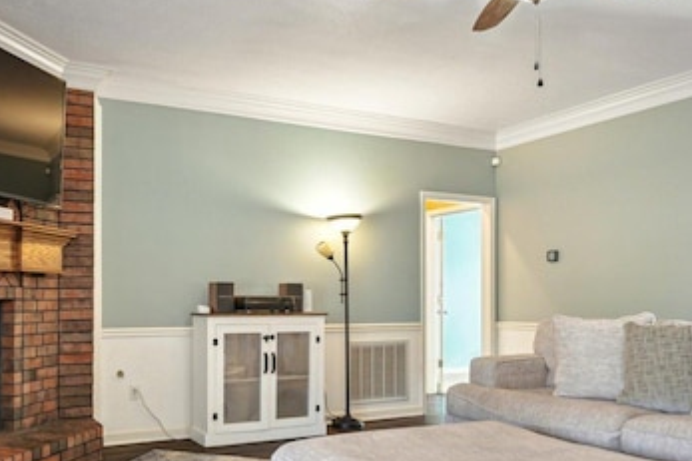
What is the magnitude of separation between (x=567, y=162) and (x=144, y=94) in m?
3.33

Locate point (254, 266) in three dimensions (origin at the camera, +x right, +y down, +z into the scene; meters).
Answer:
(-0.69, 0.27, 4.67)

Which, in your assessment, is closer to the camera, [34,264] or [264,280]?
[34,264]

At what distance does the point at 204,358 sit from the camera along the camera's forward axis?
409 centimetres

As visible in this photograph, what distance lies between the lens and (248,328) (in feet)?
13.8

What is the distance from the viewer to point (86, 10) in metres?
3.27

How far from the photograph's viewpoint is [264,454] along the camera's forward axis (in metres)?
3.86

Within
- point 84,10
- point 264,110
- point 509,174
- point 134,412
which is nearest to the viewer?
point 84,10

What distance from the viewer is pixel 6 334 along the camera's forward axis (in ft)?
11.0

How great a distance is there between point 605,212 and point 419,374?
6.21 ft

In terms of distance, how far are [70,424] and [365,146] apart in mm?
3111

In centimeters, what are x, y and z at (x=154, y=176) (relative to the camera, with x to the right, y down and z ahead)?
(-132, -37, 432)

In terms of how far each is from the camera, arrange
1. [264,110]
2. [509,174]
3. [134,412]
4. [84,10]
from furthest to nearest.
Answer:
[509,174] → [264,110] → [134,412] → [84,10]

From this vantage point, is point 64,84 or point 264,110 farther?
point 264,110

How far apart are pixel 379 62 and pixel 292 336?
6.17ft

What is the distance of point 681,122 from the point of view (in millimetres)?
4751

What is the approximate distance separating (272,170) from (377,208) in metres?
1.00

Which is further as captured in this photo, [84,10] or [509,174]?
[509,174]

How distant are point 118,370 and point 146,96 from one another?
6.12 feet

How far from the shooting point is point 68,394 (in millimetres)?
3720

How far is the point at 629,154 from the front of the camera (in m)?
5.02

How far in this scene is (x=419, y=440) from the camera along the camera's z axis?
7.68 ft

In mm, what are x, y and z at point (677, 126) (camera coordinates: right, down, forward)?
(2209, -672, 4770)
